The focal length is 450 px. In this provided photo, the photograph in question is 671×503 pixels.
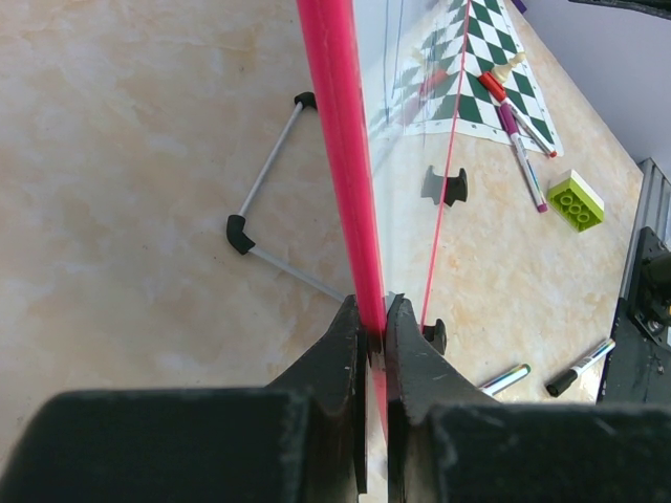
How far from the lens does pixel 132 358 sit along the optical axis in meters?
0.238

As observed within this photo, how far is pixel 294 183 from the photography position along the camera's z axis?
0.332m

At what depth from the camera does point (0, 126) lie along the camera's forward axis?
0.815ft

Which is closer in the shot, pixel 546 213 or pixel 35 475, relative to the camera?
pixel 35 475

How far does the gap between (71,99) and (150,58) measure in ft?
0.203

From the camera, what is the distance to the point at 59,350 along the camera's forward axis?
22.4 centimetres

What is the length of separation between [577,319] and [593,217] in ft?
0.436

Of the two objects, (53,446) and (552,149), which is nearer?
(53,446)

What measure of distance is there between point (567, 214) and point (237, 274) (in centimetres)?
41.6

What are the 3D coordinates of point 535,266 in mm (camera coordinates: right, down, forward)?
(207, 16, 452)

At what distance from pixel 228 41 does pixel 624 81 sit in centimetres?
68.8

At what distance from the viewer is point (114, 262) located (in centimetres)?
25.1

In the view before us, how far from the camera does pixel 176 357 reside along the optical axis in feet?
0.815

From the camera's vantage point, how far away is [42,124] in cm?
26.0

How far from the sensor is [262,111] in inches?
13.48

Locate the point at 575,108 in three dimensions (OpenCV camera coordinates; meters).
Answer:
(0.370, -0.221, 0.665)

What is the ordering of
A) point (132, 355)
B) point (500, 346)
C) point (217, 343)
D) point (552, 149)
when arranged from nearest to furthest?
point (132, 355) < point (217, 343) < point (500, 346) < point (552, 149)

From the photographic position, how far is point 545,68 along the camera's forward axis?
25.93 inches

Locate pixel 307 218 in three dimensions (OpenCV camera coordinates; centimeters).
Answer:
(-1.9, -2.4, 32.7)

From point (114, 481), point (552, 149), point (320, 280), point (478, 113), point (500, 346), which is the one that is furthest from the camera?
point (552, 149)

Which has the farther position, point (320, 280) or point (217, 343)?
point (320, 280)

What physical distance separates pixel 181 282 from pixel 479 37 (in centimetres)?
51.5

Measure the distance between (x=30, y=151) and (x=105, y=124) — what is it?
0.139 feet
